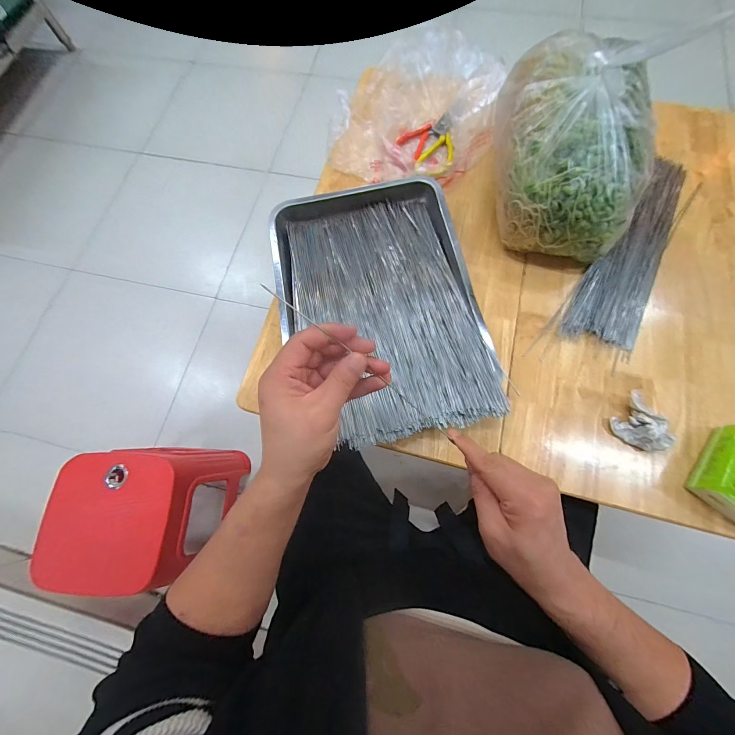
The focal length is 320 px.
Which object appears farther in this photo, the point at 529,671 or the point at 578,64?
the point at 578,64

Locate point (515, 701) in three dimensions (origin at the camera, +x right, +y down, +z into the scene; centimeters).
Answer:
(9.8, 22.1, 21.4)

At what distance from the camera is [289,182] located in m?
1.262

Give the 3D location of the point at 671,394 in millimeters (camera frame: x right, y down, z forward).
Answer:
(419, 37, 446)

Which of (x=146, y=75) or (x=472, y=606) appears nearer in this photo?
(x=472, y=606)

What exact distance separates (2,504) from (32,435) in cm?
21.7

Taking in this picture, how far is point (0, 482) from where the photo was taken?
103.5 cm

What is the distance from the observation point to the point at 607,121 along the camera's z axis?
41.6 centimetres

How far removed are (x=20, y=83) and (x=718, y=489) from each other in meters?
2.460

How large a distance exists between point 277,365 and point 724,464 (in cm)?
51.9

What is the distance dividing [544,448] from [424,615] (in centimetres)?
25.9

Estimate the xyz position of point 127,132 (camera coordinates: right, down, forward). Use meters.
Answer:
(-1.042, -1.021, 1.402)

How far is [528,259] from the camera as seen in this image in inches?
20.96

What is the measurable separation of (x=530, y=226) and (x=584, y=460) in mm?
335

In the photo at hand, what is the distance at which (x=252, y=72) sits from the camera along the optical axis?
4.668ft

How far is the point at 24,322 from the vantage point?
111.8cm

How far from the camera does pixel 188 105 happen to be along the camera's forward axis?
142.8 cm

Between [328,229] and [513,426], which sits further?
[328,229]

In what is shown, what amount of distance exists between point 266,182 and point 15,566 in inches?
54.12

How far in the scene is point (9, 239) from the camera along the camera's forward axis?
4.031 ft

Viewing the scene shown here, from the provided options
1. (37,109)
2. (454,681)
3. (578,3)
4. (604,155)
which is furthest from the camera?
(578,3)

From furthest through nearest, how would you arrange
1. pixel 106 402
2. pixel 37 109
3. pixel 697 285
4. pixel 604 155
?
pixel 37 109
pixel 106 402
pixel 697 285
pixel 604 155

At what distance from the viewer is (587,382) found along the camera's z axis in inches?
18.09
